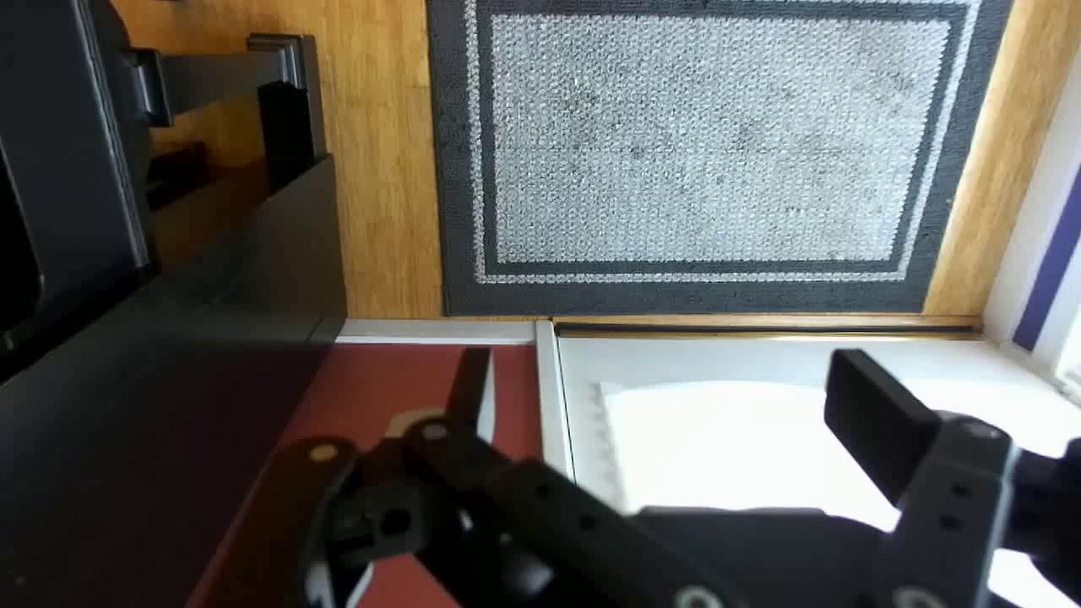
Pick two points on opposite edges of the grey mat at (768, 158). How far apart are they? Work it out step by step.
Physical size ≈ 107.6 cm
Opposite edges: (437, 158), (966, 158)
Apparent size = 966 - 437 = 529 px
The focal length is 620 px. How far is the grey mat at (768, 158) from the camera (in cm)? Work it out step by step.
Distance = focal length × physical size / apparent size = 620 × 107.6 / 529 = 126.1 cm
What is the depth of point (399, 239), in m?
1.348
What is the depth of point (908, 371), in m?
1.323
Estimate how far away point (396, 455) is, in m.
0.113
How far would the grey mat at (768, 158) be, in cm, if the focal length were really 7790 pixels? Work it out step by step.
Distance = focal length × physical size / apparent size = 7790 × 107.6 / 529 = 1584.5 cm
